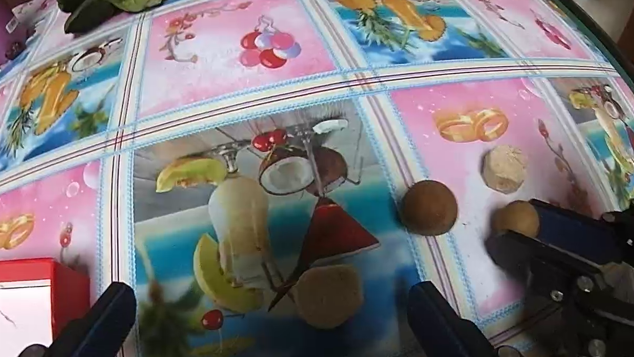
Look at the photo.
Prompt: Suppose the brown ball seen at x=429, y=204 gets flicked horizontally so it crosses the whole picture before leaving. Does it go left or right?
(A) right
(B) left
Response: B

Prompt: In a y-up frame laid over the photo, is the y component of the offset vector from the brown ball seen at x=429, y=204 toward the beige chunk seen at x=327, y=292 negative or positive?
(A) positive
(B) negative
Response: B

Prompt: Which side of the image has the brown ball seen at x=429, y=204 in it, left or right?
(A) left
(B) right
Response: B

